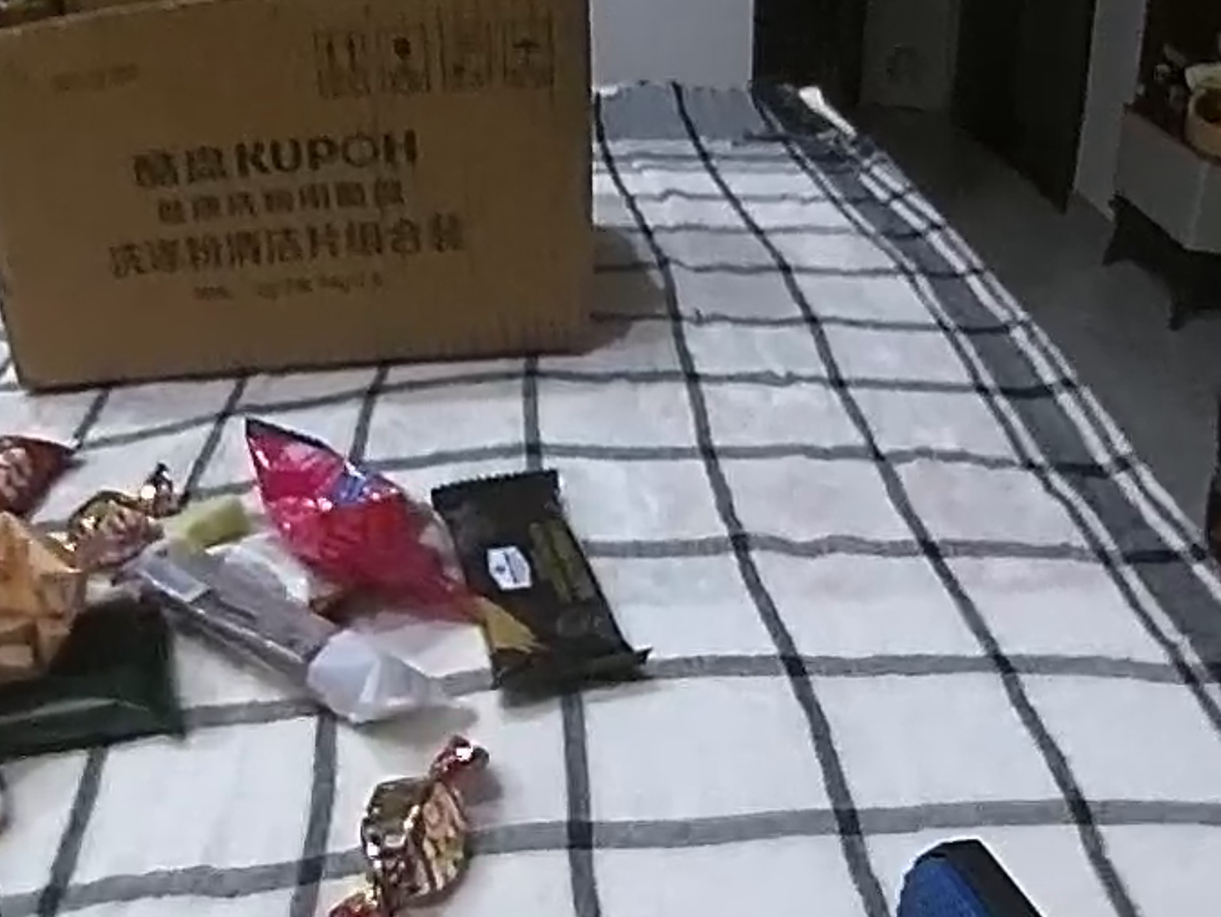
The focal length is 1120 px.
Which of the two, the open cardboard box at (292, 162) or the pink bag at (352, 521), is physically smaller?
The pink bag.
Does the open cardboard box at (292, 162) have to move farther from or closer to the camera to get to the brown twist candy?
Closer.
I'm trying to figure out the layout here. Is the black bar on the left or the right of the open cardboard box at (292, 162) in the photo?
Right.
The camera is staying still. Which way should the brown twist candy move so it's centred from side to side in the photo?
Right.
